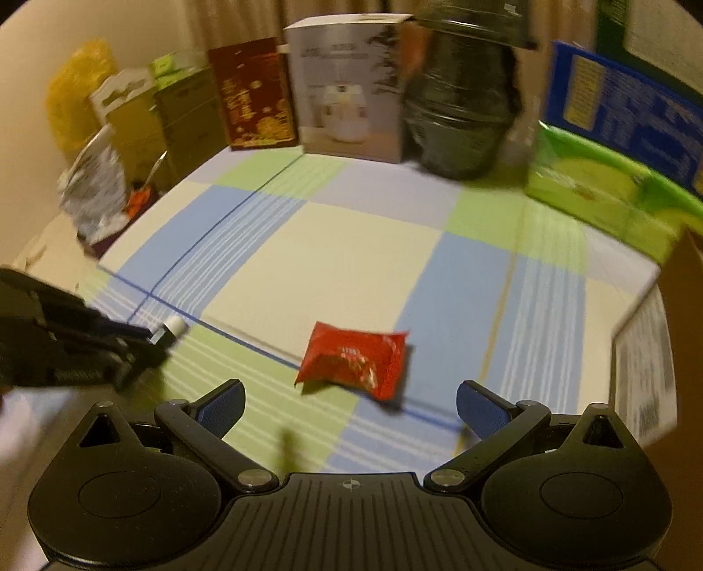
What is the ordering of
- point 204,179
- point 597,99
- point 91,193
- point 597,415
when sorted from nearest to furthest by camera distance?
point 597,415 < point 597,99 < point 204,179 < point 91,193

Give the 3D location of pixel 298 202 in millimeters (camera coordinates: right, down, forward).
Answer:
(-55, -109, 336)

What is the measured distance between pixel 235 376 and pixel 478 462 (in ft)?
0.617

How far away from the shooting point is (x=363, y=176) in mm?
359

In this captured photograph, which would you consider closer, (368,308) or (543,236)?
(368,308)

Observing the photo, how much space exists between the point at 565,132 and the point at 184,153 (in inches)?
42.25

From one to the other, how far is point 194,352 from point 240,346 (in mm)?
39

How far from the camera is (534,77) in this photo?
25.0 cm

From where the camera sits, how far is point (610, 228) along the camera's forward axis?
0.271 metres

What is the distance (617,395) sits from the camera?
0.161 m

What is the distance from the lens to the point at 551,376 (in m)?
0.194

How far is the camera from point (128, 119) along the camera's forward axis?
74.6 centimetres

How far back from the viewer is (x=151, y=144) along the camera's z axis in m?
0.812

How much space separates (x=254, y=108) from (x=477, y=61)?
28.8 centimetres

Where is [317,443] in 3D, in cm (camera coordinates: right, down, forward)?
(-1.9, 8.3, 18.4)

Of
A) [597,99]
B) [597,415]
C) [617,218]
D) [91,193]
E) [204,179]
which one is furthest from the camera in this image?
[91,193]

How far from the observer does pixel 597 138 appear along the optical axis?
22.5cm

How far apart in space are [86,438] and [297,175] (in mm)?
367

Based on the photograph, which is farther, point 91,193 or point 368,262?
point 91,193

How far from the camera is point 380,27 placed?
24.4cm

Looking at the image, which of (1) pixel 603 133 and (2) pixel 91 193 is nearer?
(1) pixel 603 133

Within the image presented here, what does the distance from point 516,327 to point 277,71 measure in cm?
38.7

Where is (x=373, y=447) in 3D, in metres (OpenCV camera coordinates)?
(0.014, 0.083, 0.180)
